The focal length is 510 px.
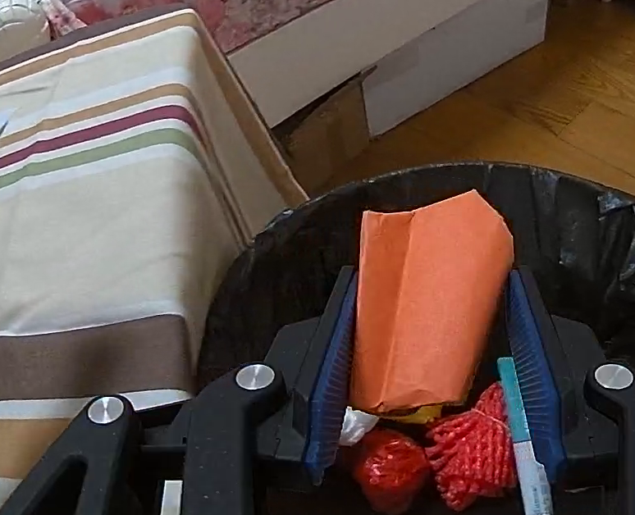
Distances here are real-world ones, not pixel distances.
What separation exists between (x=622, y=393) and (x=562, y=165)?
105.8 centimetres

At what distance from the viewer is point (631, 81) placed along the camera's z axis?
109.6 centimetres

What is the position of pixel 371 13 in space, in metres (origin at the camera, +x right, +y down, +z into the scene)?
(0.085, -0.434, 0.830)

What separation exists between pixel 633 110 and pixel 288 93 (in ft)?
2.826

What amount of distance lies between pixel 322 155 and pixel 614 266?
31.96 inches

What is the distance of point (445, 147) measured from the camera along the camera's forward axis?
1.087 metres

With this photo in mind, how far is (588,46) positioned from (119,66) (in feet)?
4.507

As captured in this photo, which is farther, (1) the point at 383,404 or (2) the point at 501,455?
(2) the point at 501,455

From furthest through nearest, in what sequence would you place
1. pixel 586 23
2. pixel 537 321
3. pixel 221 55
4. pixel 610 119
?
pixel 586 23
pixel 610 119
pixel 221 55
pixel 537 321

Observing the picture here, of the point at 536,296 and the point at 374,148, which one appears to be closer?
the point at 536,296

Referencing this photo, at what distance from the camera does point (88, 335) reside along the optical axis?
0.182m

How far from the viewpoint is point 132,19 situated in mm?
346

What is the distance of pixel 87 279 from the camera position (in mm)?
199

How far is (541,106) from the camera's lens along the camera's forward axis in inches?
43.43

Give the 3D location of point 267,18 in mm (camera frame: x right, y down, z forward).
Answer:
(-89, -351, 701)

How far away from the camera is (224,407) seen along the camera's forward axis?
80mm

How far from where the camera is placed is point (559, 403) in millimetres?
73
